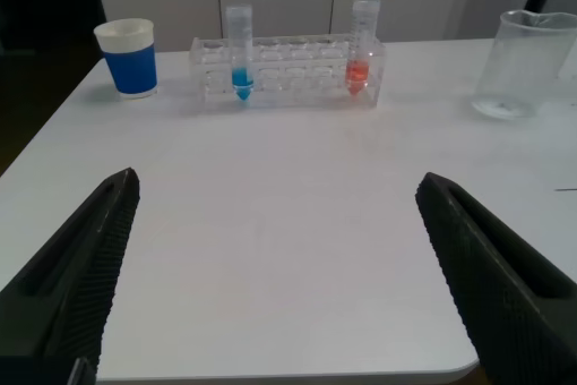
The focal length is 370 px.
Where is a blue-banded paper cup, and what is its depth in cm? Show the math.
Location: (126, 36)
Edge pixels: (123, 20), (128, 98)
Size in pixels = sqrt((128 - 123)^2 + (98 - 20)^2) = 78 px
Physical size: about 10.6 cm
Depth = focal length * physical size / size in pixels = 370 * 10.6 / 78 = 50.3 cm
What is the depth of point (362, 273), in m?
0.273
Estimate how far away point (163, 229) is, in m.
0.318
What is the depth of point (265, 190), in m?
0.352
